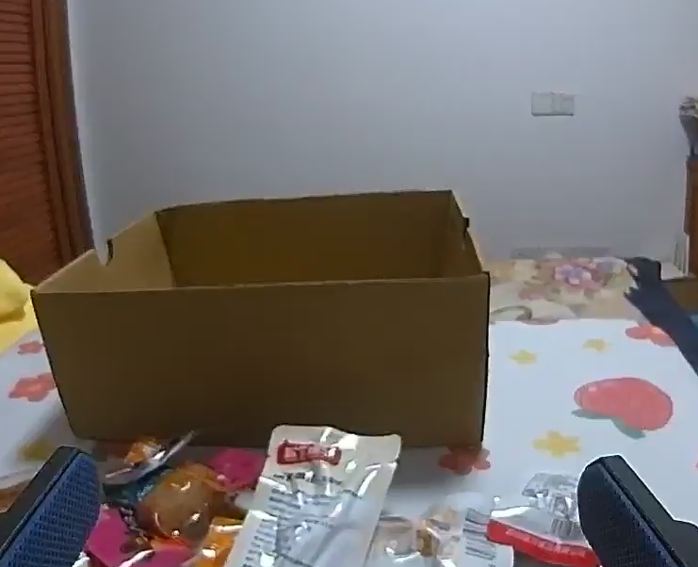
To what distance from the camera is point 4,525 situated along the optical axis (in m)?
0.07

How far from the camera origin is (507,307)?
1.33 meters

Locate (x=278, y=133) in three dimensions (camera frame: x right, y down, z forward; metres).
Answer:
(-0.274, -0.585, 2.195)

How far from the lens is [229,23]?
2.06 m

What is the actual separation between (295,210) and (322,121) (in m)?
1.70

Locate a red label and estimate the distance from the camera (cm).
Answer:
(309, 455), 30.4 cm

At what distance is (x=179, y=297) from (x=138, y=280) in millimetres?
179

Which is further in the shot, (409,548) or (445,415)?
(445,415)

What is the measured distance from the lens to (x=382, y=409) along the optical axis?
0.36 metres

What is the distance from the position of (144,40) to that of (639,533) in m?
2.44

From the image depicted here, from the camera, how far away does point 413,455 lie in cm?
37.8

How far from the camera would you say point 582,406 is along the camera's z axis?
415 mm

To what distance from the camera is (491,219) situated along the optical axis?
7.304ft

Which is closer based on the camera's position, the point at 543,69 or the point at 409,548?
the point at 409,548

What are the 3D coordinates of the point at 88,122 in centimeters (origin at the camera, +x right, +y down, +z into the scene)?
(-112.2, -69.4, 225.3)

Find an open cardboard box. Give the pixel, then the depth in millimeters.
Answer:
(267, 349), 347 millimeters

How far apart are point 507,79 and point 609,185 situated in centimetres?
58.5

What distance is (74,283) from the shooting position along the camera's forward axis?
392 millimetres
